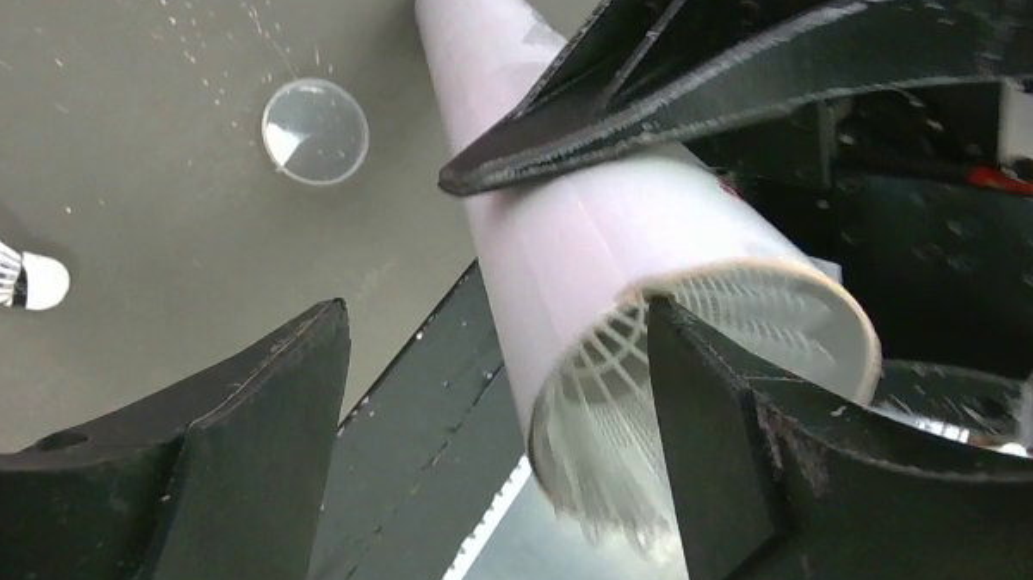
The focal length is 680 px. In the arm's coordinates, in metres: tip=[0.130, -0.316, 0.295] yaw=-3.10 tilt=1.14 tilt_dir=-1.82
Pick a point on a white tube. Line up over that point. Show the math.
White tube: at (575, 246)
Where the gripper would land: (495, 316)
Error right in the image ≈ 0.000 m
Error up in the image ≈ 0.011 m
Image right, in the arm's axes = (cos(yaw), sin(yaw)) = (cos(-3.10), sin(-3.10)) = (-0.999, -0.042)
Image up, in the arm's axes = (-sin(yaw), cos(yaw)) = (0.042, -0.999)
Move = error right × image right + error up × image up = 0.000 × (-0.999, -0.042) + 0.011 × (0.042, -0.999) = (0.000, -0.011) m
Goal = tip + move = (0.130, -0.316) + (0.000, -0.011) = (0.130, -0.327) m
Distance to move = √(0.000² + (-0.011)²) = 0.011 m
Lined up already (within 0.02 m)? 0.011 < 0.02, so yes
